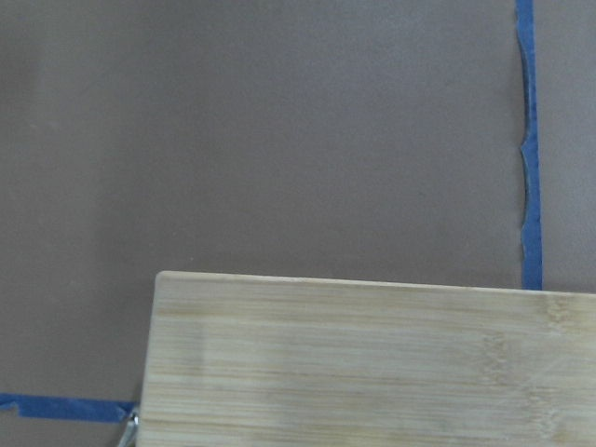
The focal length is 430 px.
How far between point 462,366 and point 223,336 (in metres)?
0.11

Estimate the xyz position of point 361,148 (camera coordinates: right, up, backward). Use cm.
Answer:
(3.4, 4.0, -23.2)

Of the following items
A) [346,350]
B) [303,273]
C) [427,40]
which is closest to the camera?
[346,350]

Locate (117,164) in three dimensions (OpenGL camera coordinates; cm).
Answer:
(-9.7, 3.1, -23.1)

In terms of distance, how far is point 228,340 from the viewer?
201 mm

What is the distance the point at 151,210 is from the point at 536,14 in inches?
9.51

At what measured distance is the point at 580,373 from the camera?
199mm

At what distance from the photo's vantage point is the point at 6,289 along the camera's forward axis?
0.724ft

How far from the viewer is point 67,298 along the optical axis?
0.721 ft

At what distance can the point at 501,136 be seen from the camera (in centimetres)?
23.3

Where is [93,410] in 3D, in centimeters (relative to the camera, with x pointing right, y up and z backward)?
(-10.1, -9.2, -21.1)

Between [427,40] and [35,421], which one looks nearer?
[35,421]

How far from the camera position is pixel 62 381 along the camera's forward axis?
0.699ft

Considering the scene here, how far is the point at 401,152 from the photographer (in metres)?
0.23

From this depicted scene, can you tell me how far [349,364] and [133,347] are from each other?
0.353 ft

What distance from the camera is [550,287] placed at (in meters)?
0.22

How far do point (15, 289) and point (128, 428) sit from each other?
0.302 ft

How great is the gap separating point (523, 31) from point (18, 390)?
329 millimetres

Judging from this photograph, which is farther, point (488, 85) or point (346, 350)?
point (488, 85)

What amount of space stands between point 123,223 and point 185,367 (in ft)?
0.27

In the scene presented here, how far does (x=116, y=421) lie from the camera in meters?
0.21

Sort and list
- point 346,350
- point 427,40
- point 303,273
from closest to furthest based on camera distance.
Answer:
point 346,350 < point 303,273 < point 427,40

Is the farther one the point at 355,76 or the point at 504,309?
the point at 355,76
